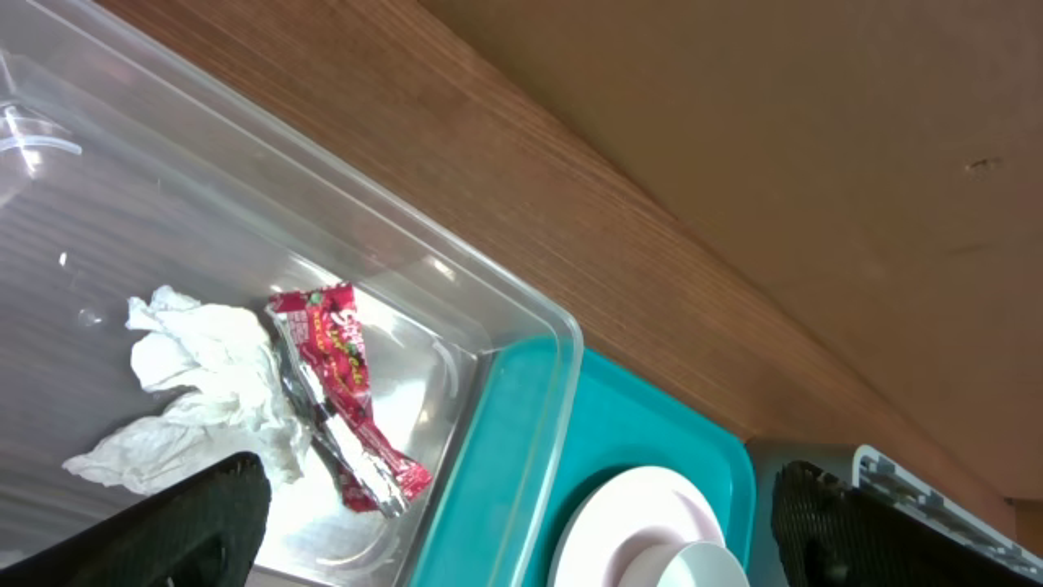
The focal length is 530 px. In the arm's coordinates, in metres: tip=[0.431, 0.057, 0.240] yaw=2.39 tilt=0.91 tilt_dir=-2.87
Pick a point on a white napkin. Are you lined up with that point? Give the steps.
White napkin: at (204, 351)
Going straight down, the gripper lands at: (277, 456)
Gap right in the image ≈ -0.041 m
Gap up in the image ≈ 0.052 m
Image right, in the arm's axes = (cos(yaw), sin(yaw)) = (cos(2.39), sin(2.39)) = (-0.731, 0.683)
Image up, in the arm's axes = (-sin(yaw), cos(yaw)) = (-0.683, -0.731)
Move = gap right · image right + gap up · image up = -0.041 · (-0.731, 0.683) + 0.052 · (-0.683, -0.731) = (-0.006, -0.066) m
New position = tip + move = (0.431, 0.057) + (-0.006, -0.066) = (0.425, -0.009) m
Distance to move = √((-0.006)² + (-0.066)²) = 0.066 m
Lined up (within 0.02 m)? 0.066 ≥ 0.02, so no
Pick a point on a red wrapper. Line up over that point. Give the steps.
Red wrapper: at (320, 310)
Going straight down, the gripper lands at: (277, 456)
Gap right in the image ≈ 0.010 m
Gap up in the image ≈ 0.078 m
Image right, in the arm's axes = (cos(yaw), sin(yaw)) = (cos(2.39), sin(2.39)) = (-0.731, 0.683)
Image up, in the arm's axes = (-sin(yaw), cos(yaw)) = (-0.683, -0.731)
Move = gap right · image right + gap up · image up = 0.010 · (-0.731, 0.683) + 0.078 · (-0.683, -0.731) = (-0.061, -0.050) m
New position = tip + move = (0.431, 0.057) + (-0.061, -0.050) = (0.370, 0.007) m
Distance to move = √((-0.061)² + (-0.050)²) = 0.079 m
Lined up before the move (within 0.02 m)? 0.079 ≥ 0.02, so no
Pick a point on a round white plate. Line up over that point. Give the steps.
Round white plate: at (646, 511)
Going straight down, the gripper lands at: (277, 456)
Gap right in the image ≈ 0.282 m
Gap up in the image ≈ -0.042 m
Image right, in the arm's axes = (cos(yaw), sin(yaw)) = (cos(2.39), sin(2.39)) = (-0.731, 0.683)
Image up, in the arm's axes = (-sin(yaw), cos(yaw)) = (-0.683, -0.731)
Move = gap right · image right + gap up · image up = 0.282 · (-0.731, 0.683) + (-0.042) · (-0.683, -0.731) = (-0.177, 0.223) m
New position = tip + move = (0.431, 0.057) + (-0.177, 0.223) = (0.254, 0.280) m
Distance to move = √((-0.177)² + 0.223²) = 0.285 m
Lined up before the move (within 0.02 m)? 0.285 ≥ 0.02, so no
